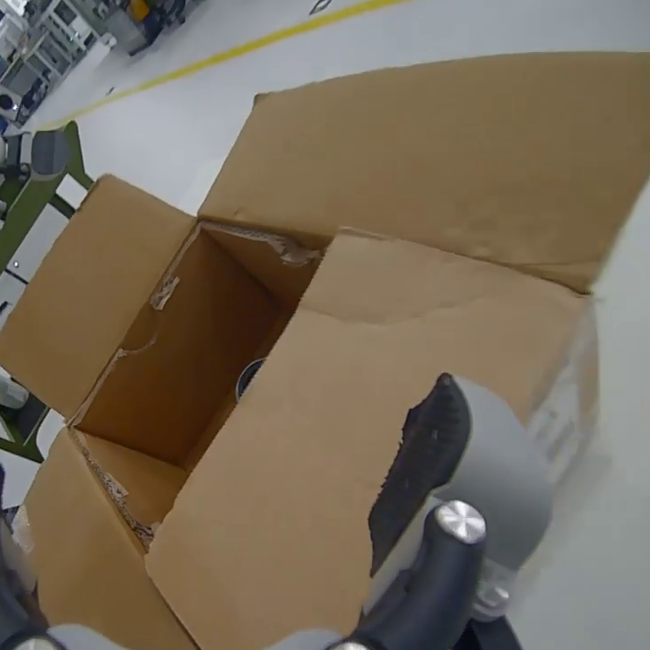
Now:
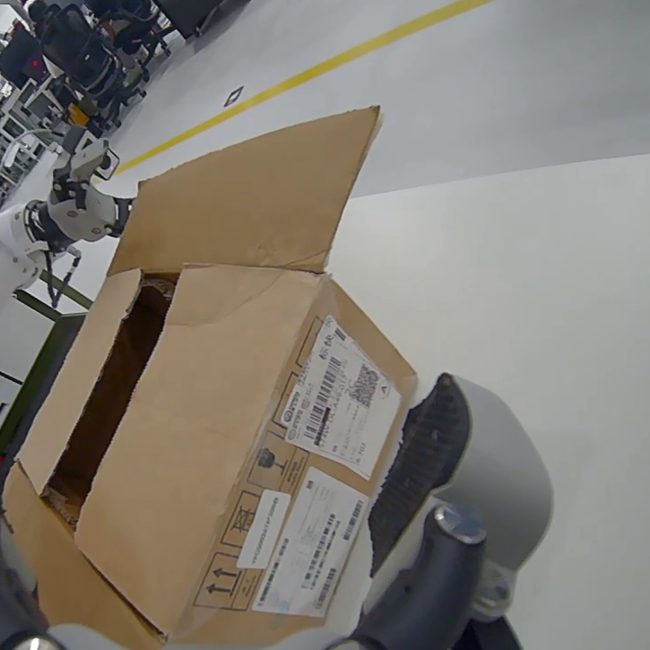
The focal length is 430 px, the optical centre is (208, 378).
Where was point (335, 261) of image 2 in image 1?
hidden
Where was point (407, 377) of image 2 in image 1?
[592, 425]
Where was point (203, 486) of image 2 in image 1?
[356, 564]
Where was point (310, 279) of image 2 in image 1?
[566, 298]
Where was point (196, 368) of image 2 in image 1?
[353, 387]
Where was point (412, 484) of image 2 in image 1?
on the gripper
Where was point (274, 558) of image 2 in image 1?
hidden
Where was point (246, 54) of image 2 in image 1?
out of view
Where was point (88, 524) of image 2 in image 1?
[169, 552]
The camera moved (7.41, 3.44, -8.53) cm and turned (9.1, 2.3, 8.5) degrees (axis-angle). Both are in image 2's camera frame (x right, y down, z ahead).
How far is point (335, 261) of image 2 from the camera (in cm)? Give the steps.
In image 1: hidden, so can't triangulate
Depth: about 47.8 cm
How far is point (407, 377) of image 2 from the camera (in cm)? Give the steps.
In image 1: (592, 425)
Lens distortion: too large to triangulate
Depth: about 33.9 cm
